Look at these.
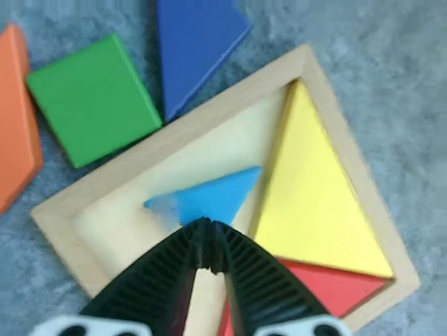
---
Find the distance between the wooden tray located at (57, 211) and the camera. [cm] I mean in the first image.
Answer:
About 11.6 centimetres.
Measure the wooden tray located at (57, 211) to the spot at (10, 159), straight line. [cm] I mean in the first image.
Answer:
About 2.3 centimetres.
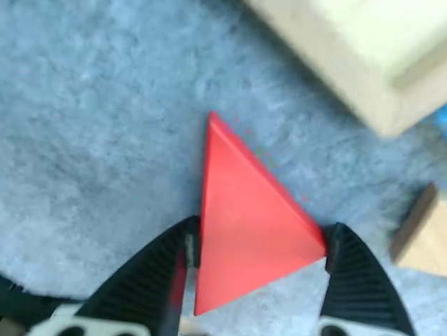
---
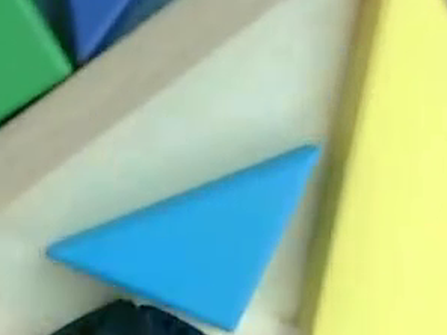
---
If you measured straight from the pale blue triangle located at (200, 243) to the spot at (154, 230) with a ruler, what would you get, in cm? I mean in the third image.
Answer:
About 0.8 centimetres.
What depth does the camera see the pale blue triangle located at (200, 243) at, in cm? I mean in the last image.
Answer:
About 11.1 centimetres.
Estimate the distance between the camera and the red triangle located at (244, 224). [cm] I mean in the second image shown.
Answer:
About 10.2 centimetres.
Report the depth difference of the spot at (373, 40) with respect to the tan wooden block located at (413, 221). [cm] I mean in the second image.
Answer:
About -2.9 centimetres.
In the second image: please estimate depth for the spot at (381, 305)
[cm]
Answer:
About 7.9 centimetres.
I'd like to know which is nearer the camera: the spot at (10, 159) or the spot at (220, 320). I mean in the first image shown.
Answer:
The spot at (10, 159).
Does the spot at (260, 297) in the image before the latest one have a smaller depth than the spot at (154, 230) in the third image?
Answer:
No.
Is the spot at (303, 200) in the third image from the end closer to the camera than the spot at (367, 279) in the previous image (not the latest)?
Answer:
No.
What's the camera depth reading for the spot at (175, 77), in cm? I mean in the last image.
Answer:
About 10.8 centimetres.
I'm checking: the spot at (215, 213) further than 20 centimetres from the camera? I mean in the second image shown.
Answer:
No.
